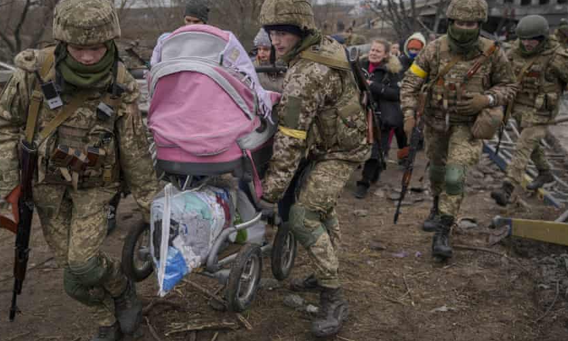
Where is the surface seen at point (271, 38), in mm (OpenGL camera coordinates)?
(-81, 863, -3529)

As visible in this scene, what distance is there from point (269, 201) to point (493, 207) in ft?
13.5

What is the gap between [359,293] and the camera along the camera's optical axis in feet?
14.3

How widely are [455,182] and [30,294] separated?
12.2 feet

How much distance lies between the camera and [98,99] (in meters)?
3.16

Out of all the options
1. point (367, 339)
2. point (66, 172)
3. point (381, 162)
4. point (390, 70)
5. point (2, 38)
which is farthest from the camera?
point (2, 38)

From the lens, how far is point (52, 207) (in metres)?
3.24

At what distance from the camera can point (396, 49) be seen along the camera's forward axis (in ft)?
34.4

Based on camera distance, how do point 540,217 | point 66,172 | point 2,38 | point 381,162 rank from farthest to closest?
point 2,38, point 540,217, point 381,162, point 66,172

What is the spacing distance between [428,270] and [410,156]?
113 cm

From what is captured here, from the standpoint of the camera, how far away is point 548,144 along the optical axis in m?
8.63

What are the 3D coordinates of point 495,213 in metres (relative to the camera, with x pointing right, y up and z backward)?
(2.53, -0.52, -6.40)

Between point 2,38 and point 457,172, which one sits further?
point 2,38

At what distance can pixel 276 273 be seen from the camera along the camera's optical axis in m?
4.12

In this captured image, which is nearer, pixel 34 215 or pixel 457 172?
pixel 457 172

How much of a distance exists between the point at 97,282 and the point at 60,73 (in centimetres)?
125

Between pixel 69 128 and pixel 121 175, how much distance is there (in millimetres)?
494

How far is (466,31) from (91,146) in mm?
3353

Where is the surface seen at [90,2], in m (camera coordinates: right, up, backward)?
(-1.06, 0.92, -2.99)

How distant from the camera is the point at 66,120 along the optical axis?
309cm

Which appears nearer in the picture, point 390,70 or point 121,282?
point 121,282

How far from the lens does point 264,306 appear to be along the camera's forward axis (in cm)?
411

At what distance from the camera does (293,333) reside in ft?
12.3
